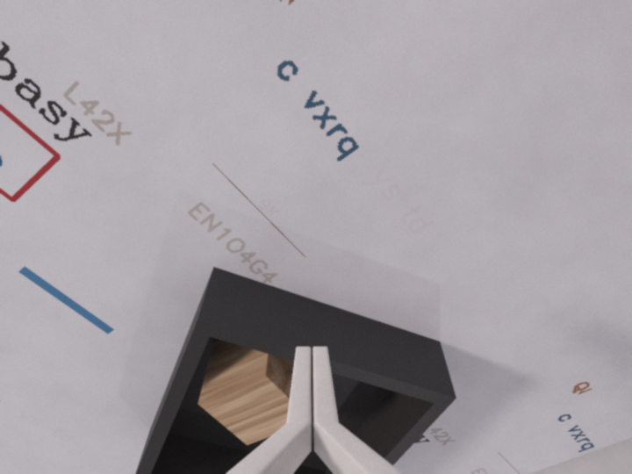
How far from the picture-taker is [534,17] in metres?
0.164

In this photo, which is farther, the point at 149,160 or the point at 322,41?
the point at 149,160

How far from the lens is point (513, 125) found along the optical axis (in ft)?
0.609

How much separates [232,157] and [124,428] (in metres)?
0.205

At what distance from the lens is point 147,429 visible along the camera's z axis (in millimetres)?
298

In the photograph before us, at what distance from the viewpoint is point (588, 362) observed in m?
0.262

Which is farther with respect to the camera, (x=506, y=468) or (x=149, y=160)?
(x=506, y=468)

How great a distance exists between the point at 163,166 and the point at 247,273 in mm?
64

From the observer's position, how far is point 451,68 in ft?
0.569

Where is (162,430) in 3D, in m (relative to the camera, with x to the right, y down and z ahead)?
(-0.078, 0.098, 0.238)

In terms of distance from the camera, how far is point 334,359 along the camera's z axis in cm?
21.0

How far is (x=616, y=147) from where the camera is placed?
0.191 meters

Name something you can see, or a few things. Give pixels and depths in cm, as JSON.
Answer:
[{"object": "tray", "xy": [279, 334], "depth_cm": 20.8}, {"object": "block", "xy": [247, 391], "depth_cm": 21.3}]

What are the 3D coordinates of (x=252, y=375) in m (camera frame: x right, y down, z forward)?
(-0.029, 0.062, 0.212)

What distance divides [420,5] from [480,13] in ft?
0.069

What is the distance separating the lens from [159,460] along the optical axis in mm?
279

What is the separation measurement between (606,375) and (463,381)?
80mm

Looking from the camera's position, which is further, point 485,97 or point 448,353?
point 448,353
